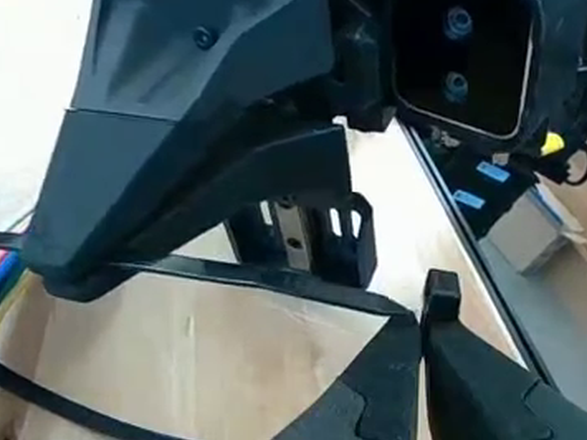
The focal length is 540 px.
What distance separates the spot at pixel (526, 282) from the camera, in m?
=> 2.344 m
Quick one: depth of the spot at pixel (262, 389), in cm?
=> 17.9 cm
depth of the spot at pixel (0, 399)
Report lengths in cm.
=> 14.0 cm
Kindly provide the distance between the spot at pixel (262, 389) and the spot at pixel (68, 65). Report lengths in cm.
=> 18.3 cm
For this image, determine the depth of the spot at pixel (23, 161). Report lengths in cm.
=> 20.7 cm
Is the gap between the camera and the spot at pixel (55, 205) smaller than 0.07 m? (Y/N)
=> N
